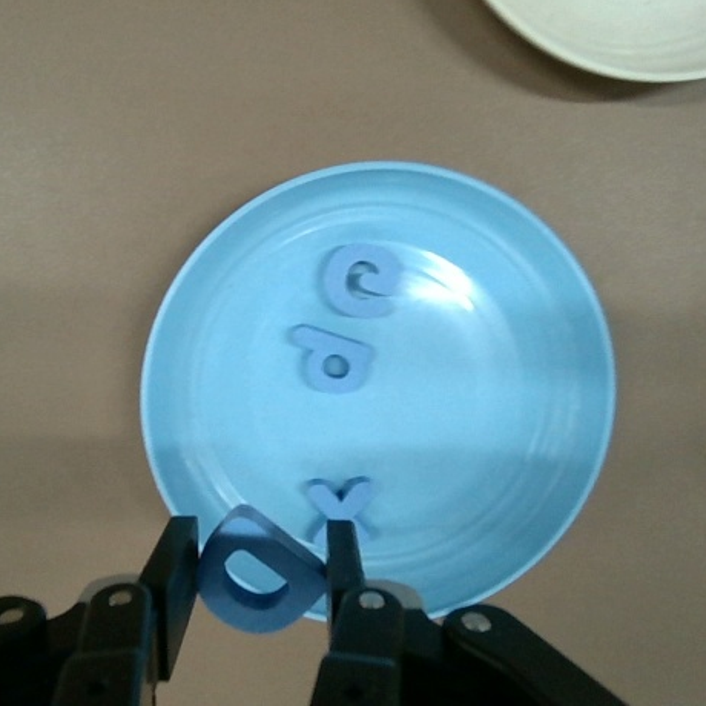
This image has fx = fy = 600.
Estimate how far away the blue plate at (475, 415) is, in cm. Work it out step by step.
Actual span ≈ 19.7 cm
Edge pixels: (167, 297), (606, 450)
Span in pixels = √((606 - 167)² + (450 - 297)²) = 465 px
Depth = focal length · actual span / span in pixels = 600 · 19.7 / 465 = 25.4 cm
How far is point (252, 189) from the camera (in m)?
0.26
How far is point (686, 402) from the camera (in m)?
0.28
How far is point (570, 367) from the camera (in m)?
0.26
